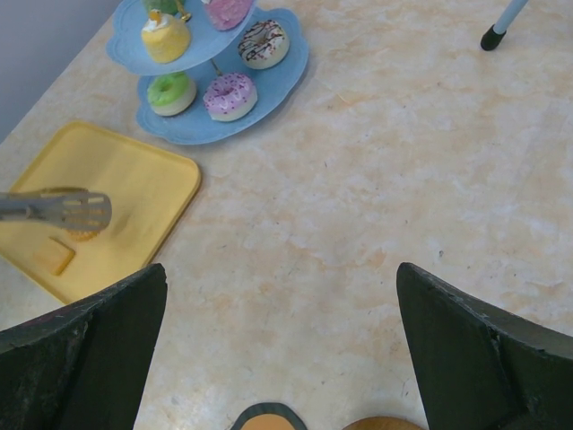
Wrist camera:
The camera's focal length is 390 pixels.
Between saying the tray at pixel (91, 159) is on the photo's right and saying it is on the photo's left, which is the mistake, the second or the first?
the first
If I flick the tray at pixel (91, 159) sideways toward whichever left-or-right border of the image is closest, does it go left or right?
left
Swinging the camera right or left: which one points it more at the yellow pastry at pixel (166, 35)?
left
